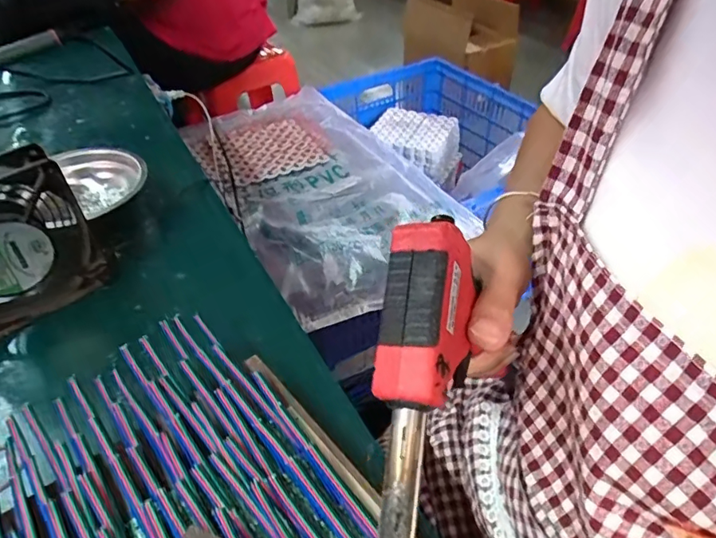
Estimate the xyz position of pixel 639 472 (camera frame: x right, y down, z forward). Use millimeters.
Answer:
(112, 81, 209)

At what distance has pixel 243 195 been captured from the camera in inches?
41.41

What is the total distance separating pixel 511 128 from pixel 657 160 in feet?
4.290

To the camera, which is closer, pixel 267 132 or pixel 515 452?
pixel 515 452

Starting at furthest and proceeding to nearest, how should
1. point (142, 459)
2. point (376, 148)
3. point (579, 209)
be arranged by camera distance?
point (376, 148) > point (142, 459) > point (579, 209)

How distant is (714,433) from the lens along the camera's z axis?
0.621ft

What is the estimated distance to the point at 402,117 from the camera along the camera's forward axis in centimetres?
154.9

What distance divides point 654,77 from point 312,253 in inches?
26.87

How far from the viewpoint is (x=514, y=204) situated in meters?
0.370

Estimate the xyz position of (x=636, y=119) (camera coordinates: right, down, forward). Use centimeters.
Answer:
(12.2, -6.5, 22.9)

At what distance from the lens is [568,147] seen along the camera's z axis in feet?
0.854

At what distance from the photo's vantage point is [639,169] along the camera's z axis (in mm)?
228

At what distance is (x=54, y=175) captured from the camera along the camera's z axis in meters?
0.377

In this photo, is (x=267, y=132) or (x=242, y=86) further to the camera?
(x=242, y=86)

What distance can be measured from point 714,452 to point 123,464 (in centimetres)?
27.6

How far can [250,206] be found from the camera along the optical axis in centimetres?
100.5

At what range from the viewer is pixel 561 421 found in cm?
27.7

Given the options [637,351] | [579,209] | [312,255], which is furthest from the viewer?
[312,255]

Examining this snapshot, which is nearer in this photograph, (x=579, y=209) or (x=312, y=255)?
(x=579, y=209)

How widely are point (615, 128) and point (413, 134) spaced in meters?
1.276

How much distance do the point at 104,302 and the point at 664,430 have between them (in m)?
0.401

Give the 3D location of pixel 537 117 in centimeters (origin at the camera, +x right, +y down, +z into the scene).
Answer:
(15.7, -13.3, 46.1)

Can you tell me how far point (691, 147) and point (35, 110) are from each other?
0.758m
